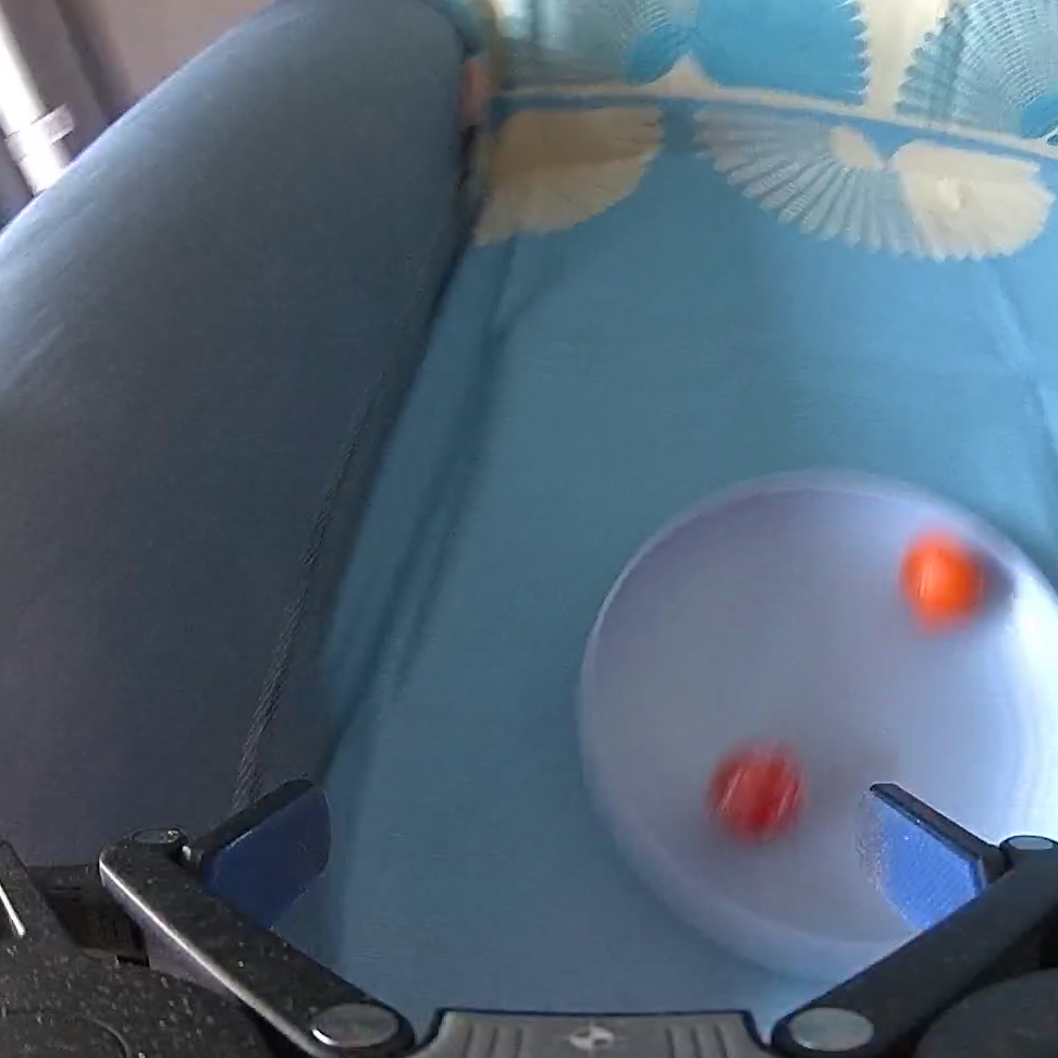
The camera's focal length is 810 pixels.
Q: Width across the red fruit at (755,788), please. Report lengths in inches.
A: Approx. 1.2 inches
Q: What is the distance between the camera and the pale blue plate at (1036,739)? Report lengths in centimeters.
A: Approx. 27.0 centimeters
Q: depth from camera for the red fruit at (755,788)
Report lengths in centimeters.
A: Approx. 25.3 centimeters
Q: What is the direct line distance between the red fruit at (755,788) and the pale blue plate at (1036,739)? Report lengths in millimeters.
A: Approx. 116 millimeters
